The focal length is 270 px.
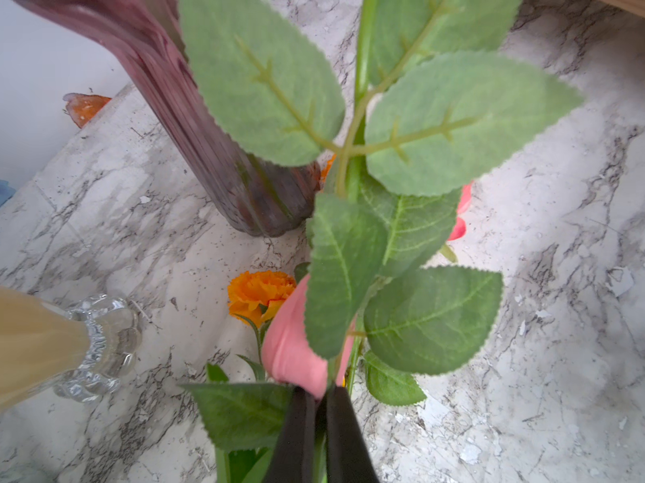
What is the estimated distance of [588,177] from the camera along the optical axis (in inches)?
10.35

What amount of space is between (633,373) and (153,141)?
50.9cm

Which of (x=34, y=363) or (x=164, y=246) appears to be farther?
(x=164, y=246)

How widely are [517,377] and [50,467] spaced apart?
1.350 ft

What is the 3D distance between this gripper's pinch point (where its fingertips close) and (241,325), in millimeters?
177

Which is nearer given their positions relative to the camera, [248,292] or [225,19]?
[225,19]

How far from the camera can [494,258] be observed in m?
0.250

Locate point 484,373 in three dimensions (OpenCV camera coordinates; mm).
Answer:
(133, 103, 225)

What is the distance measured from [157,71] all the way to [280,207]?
0.410ft

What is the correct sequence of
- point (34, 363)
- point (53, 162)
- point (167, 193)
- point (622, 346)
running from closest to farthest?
point (34, 363) → point (622, 346) → point (167, 193) → point (53, 162)

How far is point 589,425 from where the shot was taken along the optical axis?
20.9cm

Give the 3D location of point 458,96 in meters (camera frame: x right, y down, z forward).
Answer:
(0.033, -0.033, 0.067)

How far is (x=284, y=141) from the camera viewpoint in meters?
0.072

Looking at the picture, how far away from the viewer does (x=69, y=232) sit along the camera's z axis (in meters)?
0.301

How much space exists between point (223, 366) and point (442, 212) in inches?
9.31

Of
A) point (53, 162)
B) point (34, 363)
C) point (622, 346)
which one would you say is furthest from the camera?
point (53, 162)

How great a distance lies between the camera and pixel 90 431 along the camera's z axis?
0.780 ft

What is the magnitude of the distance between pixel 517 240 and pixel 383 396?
179 millimetres

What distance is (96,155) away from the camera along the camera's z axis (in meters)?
0.327

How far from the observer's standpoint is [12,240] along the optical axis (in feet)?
1.002

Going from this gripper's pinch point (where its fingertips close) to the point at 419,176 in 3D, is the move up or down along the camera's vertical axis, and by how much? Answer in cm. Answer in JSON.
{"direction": "up", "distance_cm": 6.8}

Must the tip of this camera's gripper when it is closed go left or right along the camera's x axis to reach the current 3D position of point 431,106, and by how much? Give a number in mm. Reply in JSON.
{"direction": "right", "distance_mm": 29}

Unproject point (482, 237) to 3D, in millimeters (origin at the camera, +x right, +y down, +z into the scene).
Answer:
(149, -3, 257)

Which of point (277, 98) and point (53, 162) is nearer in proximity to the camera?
point (277, 98)

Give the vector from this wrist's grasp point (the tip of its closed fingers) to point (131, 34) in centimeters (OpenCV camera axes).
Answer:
(-6.9, -12.4, 0.6)

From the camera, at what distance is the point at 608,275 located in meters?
0.237

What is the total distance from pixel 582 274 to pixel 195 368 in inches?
13.92
